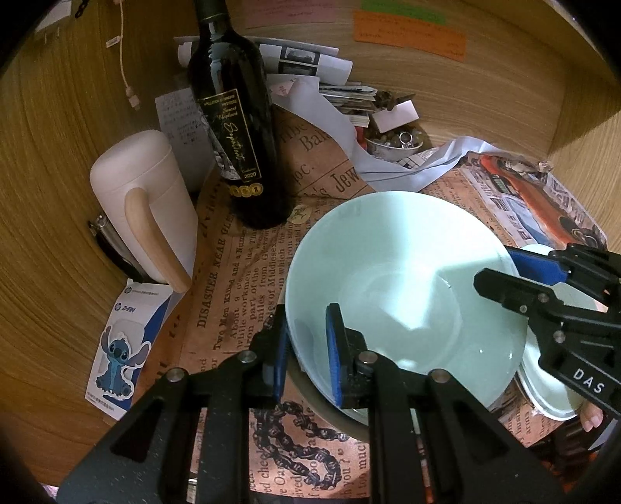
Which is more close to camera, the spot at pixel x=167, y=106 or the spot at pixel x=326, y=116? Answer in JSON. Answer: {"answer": "spot at pixel x=167, y=106"}
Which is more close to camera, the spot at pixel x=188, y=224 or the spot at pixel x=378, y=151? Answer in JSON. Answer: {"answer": "spot at pixel x=188, y=224"}
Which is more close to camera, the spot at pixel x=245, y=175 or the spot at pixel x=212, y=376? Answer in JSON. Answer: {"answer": "spot at pixel x=212, y=376"}
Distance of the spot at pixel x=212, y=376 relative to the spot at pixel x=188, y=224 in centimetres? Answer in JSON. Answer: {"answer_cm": 16.1}
